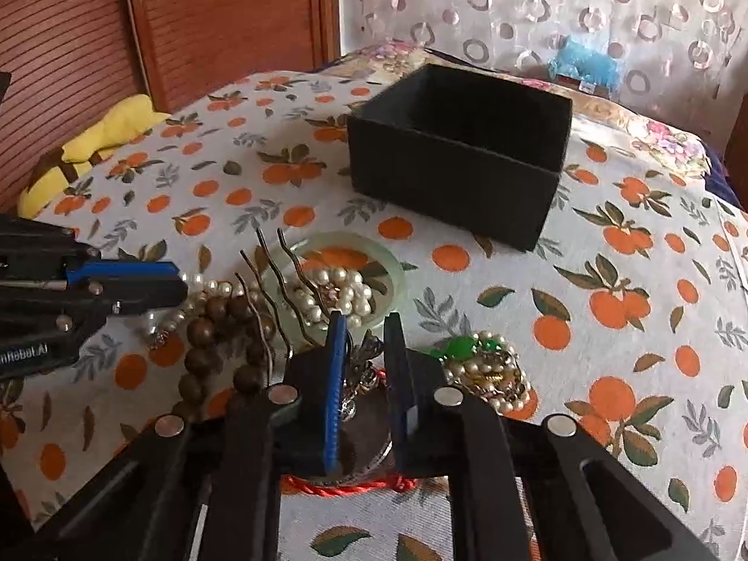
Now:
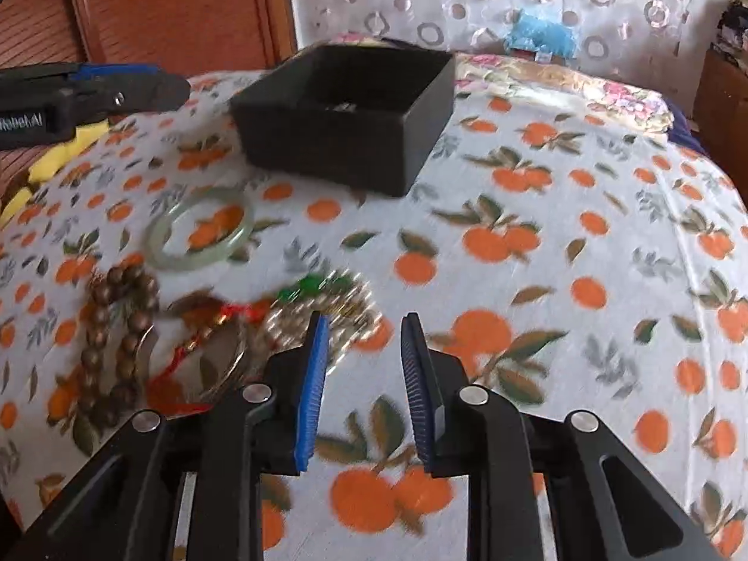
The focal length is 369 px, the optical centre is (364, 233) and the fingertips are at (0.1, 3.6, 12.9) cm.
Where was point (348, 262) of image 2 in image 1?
[489, 321]
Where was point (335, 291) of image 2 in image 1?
[490, 357]
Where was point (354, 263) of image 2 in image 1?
[495, 323]
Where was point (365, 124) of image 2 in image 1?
[512, 175]
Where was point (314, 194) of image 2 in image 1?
[437, 236]
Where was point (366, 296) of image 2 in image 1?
[515, 363]
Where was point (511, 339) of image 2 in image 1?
[635, 405]
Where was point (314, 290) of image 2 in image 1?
[466, 354]
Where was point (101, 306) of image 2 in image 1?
[200, 348]
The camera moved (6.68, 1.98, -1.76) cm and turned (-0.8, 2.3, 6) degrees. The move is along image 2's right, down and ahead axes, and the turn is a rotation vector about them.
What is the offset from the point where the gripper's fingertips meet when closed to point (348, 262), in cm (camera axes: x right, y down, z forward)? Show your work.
Match in image 1: (489, 321)
Lens distortion: small
With the camera's turn undone = (489, 321) rotated by (0.8, -2.3, -6) degrees = (480, 302)
Parallax in x = 480 - 348 = 132 px
Pixels from centre = 480 - 364 = 116 px
Depth = (focal length * move right - pixels from centre * move ahead) / parallax = (369 * 6.68 - 116 * (-1.76)) / 132 = (2464.92 - (-204.16)) / 132 = 2669.08 / 132 = 20.2 cm
Right of the camera = (x - centre x) * depth / focal length = (348 - 364) * 20.2 / 369 = -0.9 cm
Down from the camera = (y - centre y) * depth / focal length = (262 - 233) * 20.2 / 369 = 1.6 cm
Offset = (right, down, depth) - fingertips = (-0.9, 1.6, 20.2) - (0.1, 3.6, 12.9) = (-1.0, -2.0, 7.3) cm
Between the fingers? no
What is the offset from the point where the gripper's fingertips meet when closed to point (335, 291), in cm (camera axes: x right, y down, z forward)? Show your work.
Match in image 1: (490, 357)
Lens distortion: small
With the camera's turn undone = (490, 357) rotated by (0.8, -2.3, -6) degrees = (485, 337)
Parallax in x = 485 - 335 = 150 px
Pixels from centre = 485 - 364 = 121 px
Depth = (focal length * move right - pixels from centre * move ahead) / parallax = (369 * 6.68 - 121 * (-1.76)) / 150 = (2464.92 - (-212.96)) / 150 = 2677.88 / 150 = 17.9 cm
Right of the camera = (x - centre x) * depth / focal length = (335 - 364) * 17.9 / 369 = -1.4 cm
Down from the camera = (y - centre y) * depth / focal length = (291 - 233) * 17.9 / 369 = 2.8 cm
Offset = (right, down, depth) - fingertips = (-1.4, 2.8, 17.9) - (0.1, 3.6, 12.9) = (-1.5, -0.8, 5.0) cm
Between the fingers? no
